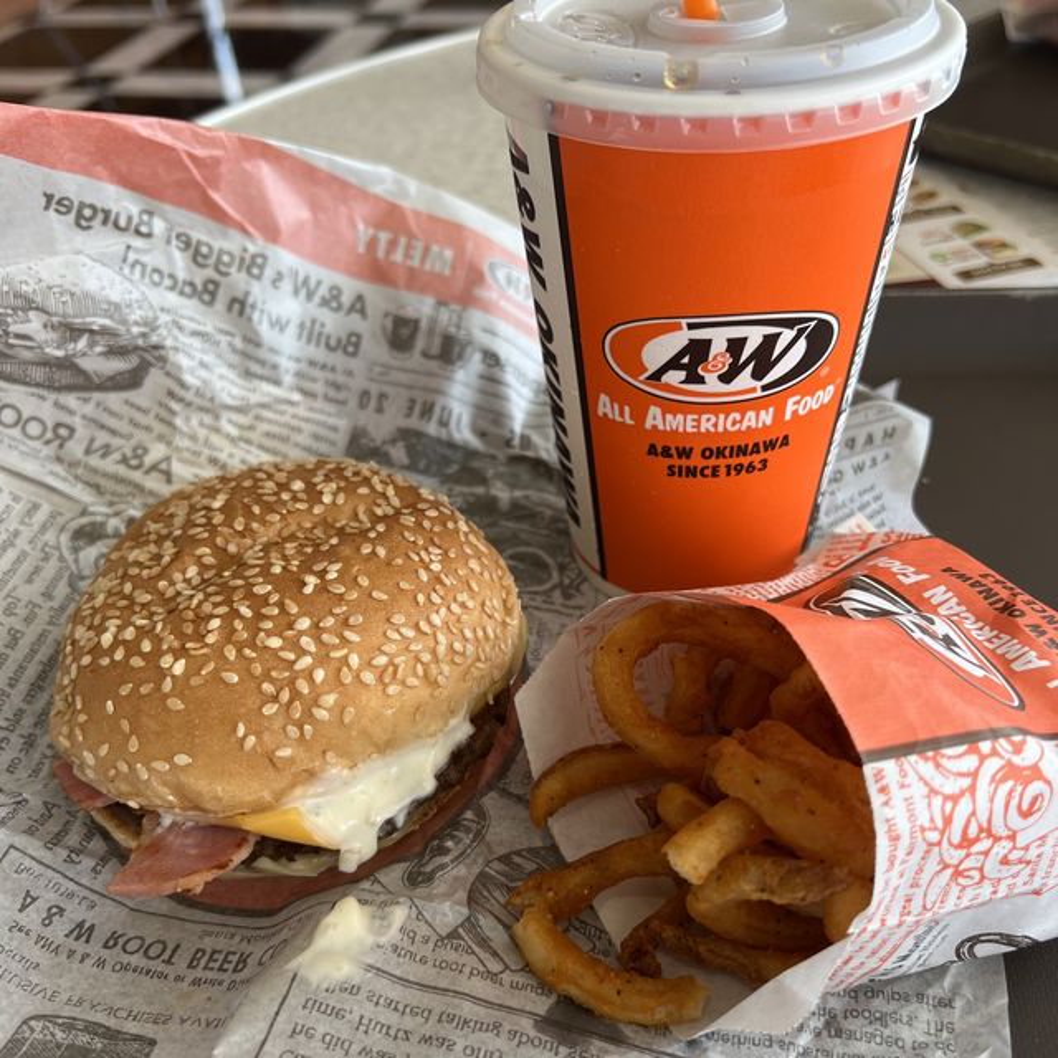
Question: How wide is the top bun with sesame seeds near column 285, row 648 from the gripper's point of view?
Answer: 4.1 inches

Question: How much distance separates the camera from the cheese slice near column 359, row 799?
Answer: 14.6 inches

